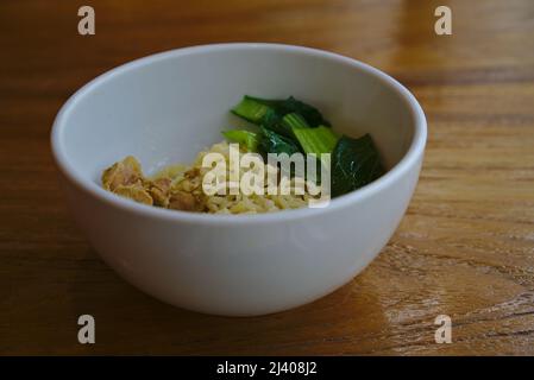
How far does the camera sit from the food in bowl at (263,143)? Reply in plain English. Along the camera's viewing axis, the food in bowl at (263,143) is 0.479m out.
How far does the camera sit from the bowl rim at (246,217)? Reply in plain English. Along the camera's viewing axis, the bowl rim at (246,217) is 0.348m out.
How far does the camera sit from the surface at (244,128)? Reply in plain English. Along the camera's viewing axis, the surface at (244,128) is 0.489m out.
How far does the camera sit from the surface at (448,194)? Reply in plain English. Along the camera's viewing axis, the surface at (448,194) is 0.475m out.
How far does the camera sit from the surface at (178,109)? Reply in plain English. Along the camera's viewing axis, the surface at (178,109) is 0.484m out.
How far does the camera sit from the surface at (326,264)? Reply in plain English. Along the camera's viewing axis, the surface at (326,264) is 0.368m out.
